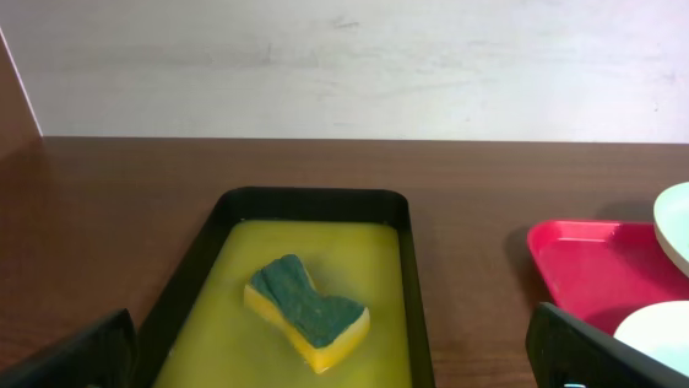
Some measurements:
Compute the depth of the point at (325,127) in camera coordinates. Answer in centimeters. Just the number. 62.4
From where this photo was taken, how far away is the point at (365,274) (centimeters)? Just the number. 35.6
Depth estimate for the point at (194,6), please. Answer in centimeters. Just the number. 54.4
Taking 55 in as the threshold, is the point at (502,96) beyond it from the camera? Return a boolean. false
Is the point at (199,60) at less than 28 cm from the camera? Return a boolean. false
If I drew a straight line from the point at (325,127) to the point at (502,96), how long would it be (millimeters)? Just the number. 266
